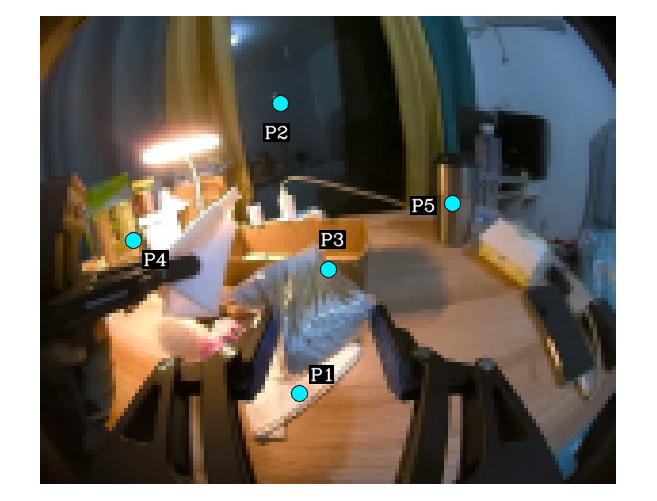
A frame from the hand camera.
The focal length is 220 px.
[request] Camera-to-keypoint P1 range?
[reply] Roughly 18.5 centimetres
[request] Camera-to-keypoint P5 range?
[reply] Roughly 32.8 centimetres
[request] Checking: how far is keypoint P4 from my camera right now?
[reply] Roughly 38.2 centimetres
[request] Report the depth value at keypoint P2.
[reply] Roughly 76.9 centimetres
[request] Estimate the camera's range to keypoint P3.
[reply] Roughly 12.7 centimetres
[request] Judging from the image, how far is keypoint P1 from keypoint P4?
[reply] Roughly 50.0 centimetres
